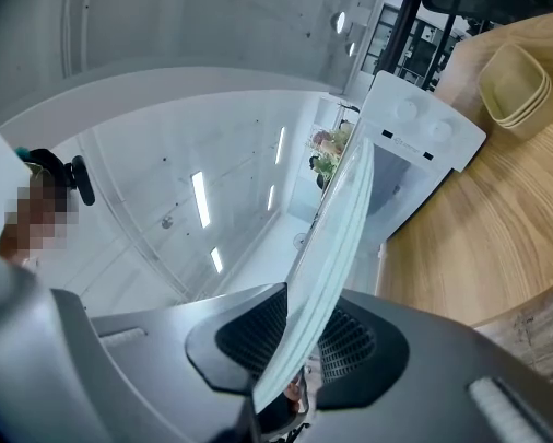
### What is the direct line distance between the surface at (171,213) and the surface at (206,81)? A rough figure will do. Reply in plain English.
About 2.7 m.

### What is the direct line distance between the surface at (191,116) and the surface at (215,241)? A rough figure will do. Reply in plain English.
About 3.2 m.

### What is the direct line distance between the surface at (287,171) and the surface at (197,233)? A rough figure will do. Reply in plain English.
About 3.6 m.

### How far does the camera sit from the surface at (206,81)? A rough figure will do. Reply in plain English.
I'd estimate 1.0 m.

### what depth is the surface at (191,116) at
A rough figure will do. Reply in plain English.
That's 2.4 m.

